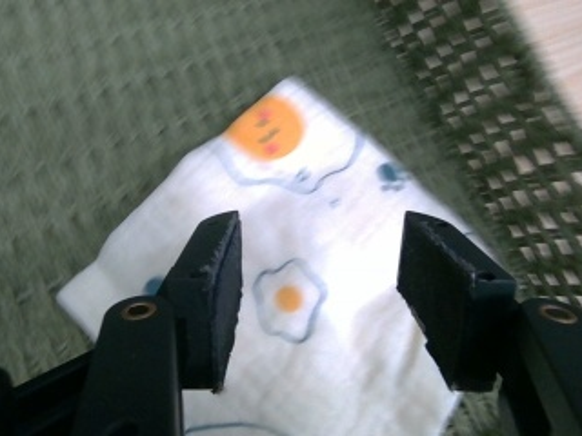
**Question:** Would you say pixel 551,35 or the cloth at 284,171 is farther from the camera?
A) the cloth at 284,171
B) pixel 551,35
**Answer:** B) pixel 551,35

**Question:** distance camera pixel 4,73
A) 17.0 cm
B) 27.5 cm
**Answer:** A) 17.0 cm

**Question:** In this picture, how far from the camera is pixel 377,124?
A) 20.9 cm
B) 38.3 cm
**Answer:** A) 20.9 cm

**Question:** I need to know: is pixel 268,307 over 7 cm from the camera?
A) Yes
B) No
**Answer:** A) Yes

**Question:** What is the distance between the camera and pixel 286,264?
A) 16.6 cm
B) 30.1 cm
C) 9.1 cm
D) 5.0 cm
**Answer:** A) 16.6 cm

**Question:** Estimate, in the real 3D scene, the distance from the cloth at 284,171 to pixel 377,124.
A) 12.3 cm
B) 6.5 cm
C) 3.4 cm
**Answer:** B) 6.5 cm

